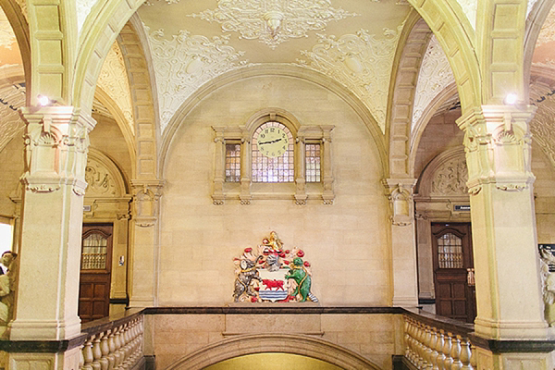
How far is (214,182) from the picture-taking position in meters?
10.9

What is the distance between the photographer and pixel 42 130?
19.9 feet

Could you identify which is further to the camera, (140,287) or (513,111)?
(140,287)

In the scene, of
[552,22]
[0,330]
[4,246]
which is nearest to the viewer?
[0,330]

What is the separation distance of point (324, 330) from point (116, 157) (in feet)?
21.2

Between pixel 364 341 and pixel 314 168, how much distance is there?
11.5ft

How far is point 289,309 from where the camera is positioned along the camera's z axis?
10.4m

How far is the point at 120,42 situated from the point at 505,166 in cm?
642

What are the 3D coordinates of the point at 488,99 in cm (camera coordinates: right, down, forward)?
(229, -93, 596)

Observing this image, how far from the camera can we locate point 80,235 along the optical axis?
627 cm

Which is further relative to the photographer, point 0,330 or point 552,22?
point 552,22

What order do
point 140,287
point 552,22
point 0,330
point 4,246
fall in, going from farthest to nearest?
point 4,246 → point 140,287 → point 552,22 → point 0,330

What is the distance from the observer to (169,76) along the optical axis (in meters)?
10.4

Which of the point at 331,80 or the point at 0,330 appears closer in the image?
the point at 0,330

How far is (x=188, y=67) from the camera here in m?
10.4

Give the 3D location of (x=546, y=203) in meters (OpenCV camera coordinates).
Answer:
(6.43, 0.45, 13.18)

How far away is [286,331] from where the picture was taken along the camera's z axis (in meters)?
10.4

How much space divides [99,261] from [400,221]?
23.0 ft

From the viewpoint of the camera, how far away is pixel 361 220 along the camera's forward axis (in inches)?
428

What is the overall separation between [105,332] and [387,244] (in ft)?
18.4

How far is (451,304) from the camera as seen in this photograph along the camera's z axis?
12711mm

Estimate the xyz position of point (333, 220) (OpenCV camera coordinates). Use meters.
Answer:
(1.10, 0.70, 10.84)

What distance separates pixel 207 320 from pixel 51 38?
20.2 feet
